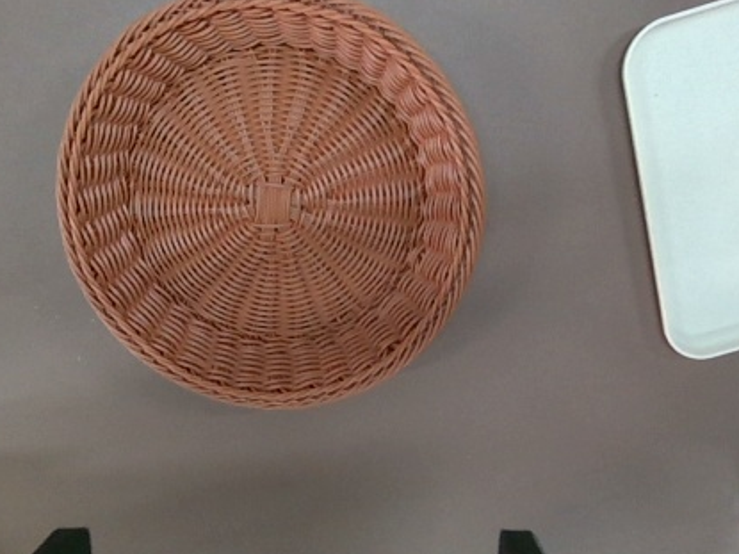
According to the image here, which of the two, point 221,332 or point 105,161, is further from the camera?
point 221,332

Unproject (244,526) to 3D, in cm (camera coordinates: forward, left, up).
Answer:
(60.1, 11.1, -22.3)

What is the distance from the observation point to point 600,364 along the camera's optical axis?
0.571 meters

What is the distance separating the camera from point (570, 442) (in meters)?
0.589

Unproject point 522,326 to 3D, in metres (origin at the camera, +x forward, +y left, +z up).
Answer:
(0.561, -0.124, -0.041)

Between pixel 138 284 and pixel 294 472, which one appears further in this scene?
pixel 294 472

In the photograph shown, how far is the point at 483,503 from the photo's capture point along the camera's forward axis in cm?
60.2

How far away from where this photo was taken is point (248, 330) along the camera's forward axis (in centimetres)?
54.1

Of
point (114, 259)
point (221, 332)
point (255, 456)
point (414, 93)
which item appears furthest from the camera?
point (255, 456)

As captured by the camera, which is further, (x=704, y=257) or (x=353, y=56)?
(x=704, y=257)

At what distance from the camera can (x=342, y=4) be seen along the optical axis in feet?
1.441

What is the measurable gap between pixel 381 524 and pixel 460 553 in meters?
0.078

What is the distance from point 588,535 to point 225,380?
0.358 m

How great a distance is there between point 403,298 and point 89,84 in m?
0.261

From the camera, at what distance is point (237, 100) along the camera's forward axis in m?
0.492

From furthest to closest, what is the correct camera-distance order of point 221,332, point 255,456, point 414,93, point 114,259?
point 255,456 → point 221,332 → point 114,259 → point 414,93

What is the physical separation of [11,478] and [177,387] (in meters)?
0.174

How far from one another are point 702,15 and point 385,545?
1.618 ft

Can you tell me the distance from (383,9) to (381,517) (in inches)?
16.34

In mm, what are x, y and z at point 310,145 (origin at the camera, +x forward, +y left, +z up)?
(496, 42, 93)

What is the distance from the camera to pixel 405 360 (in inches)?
19.89

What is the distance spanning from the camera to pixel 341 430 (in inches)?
22.81

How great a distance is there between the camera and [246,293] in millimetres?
532
